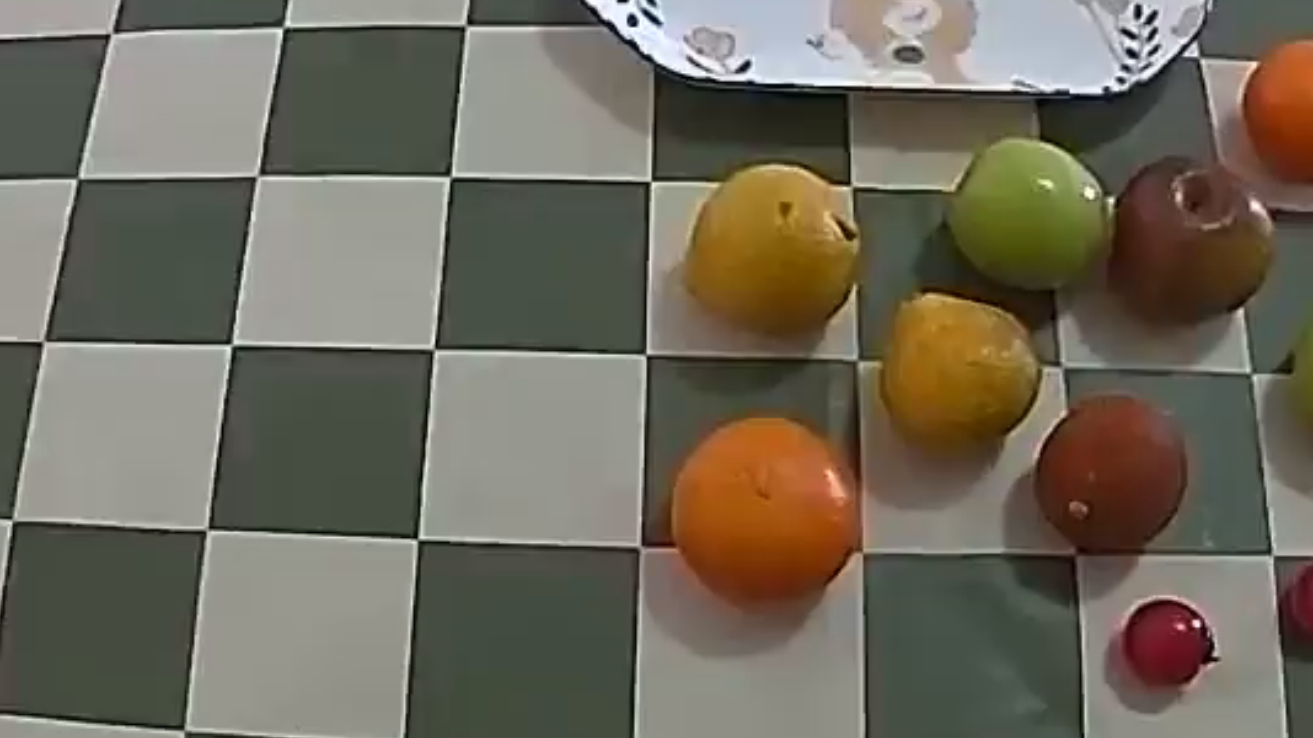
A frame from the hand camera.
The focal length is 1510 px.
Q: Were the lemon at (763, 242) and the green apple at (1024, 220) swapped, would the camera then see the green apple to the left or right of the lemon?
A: Left
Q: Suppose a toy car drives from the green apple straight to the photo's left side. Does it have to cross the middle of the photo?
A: Yes
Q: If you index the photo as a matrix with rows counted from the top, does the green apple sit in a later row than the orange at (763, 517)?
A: No
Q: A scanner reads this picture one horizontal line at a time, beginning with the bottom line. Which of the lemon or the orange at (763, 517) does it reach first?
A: The orange
